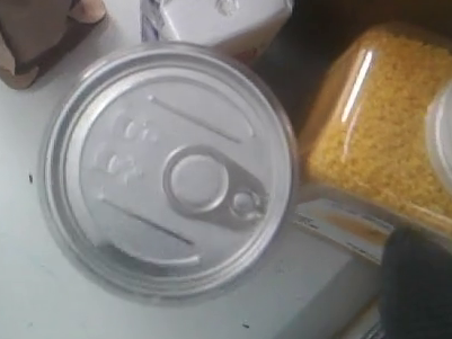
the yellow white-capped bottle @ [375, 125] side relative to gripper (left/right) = Right.
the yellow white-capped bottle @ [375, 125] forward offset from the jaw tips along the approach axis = 0.044 m.
